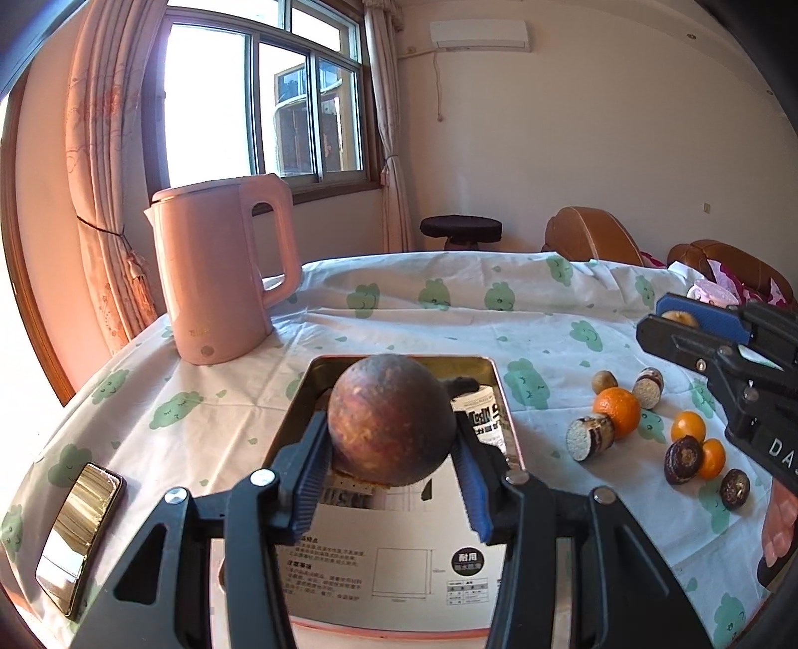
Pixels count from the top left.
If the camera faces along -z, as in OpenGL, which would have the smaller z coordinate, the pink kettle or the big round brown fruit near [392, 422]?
the pink kettle

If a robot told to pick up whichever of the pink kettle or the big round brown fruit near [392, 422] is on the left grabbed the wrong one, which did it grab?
the big round brown fruit

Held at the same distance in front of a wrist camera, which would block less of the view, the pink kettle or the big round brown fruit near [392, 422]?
the big round brown fruit

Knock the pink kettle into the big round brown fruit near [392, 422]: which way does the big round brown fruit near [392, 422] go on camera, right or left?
right

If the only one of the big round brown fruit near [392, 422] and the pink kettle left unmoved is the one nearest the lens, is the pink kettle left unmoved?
no

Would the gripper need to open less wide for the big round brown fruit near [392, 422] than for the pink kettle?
yes

